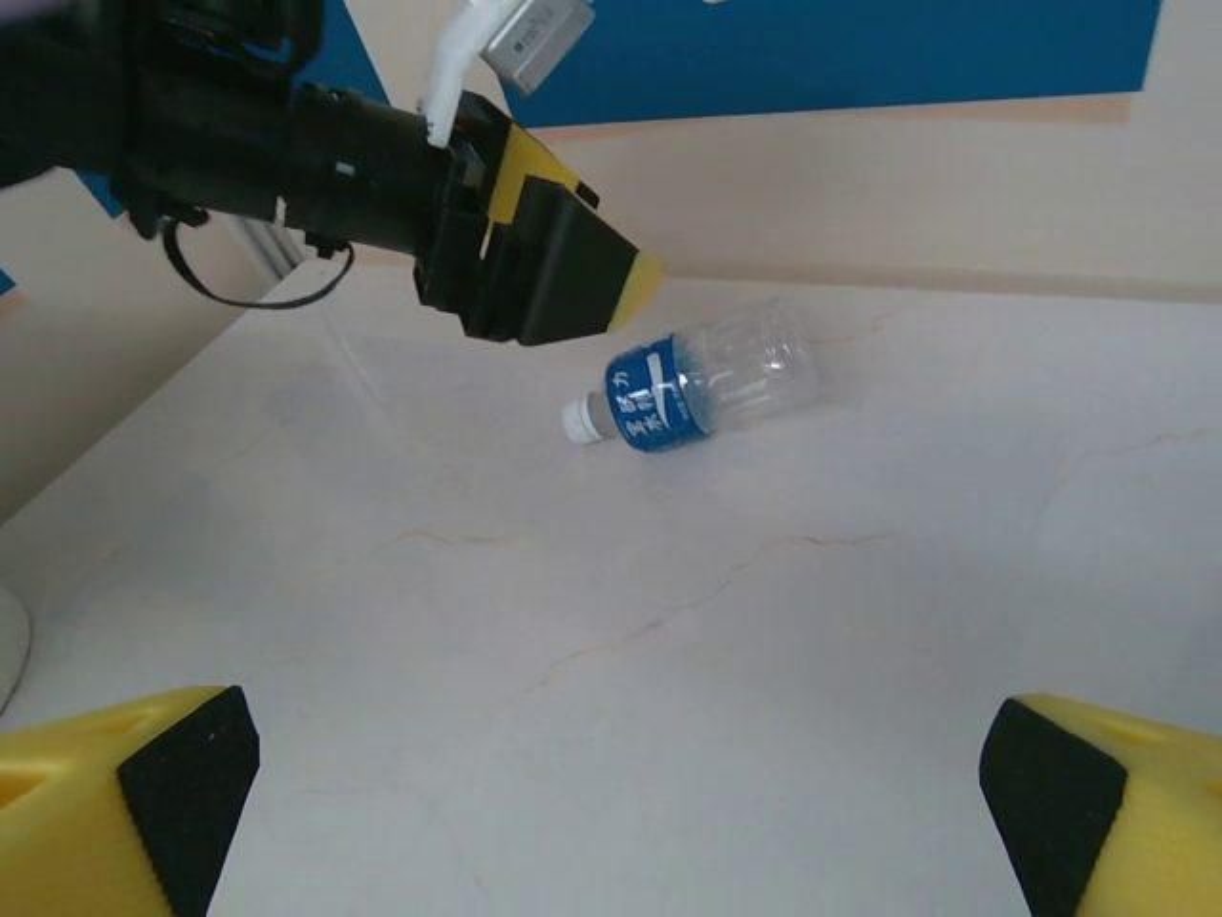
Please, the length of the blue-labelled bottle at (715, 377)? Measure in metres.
0.163 metres
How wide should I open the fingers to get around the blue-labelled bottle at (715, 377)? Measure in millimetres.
63 millimetres
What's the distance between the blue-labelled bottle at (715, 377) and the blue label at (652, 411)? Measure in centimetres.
4.2 centimetres
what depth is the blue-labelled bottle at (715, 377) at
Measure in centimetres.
44.4 centimetres
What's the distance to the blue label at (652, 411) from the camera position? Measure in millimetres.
447 millimetres
